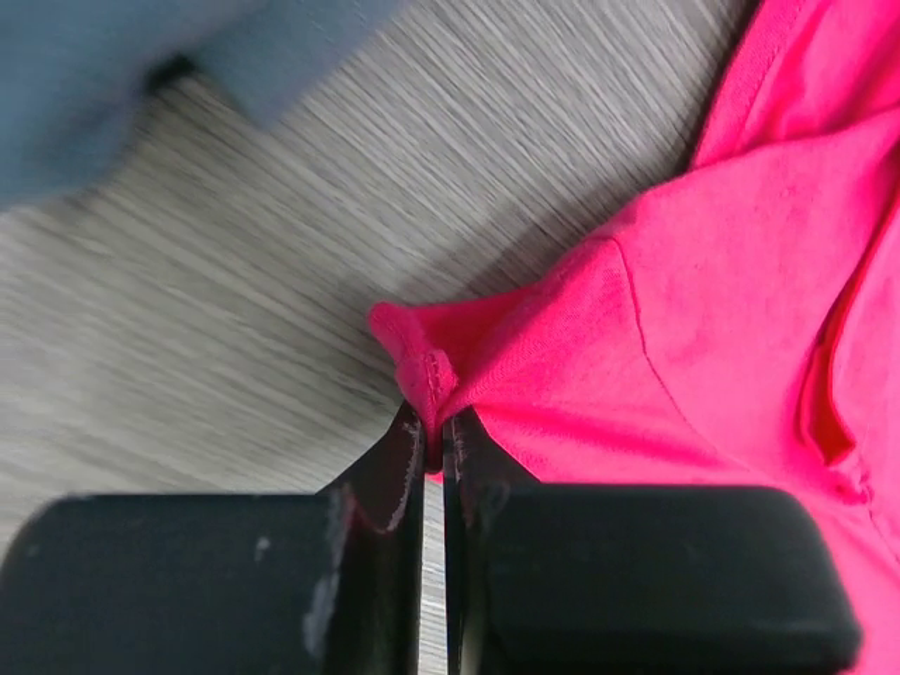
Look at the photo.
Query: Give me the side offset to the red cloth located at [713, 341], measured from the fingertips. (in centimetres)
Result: 9.6 centimetres right.
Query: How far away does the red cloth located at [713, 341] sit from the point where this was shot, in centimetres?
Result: 19.4 centimetres.
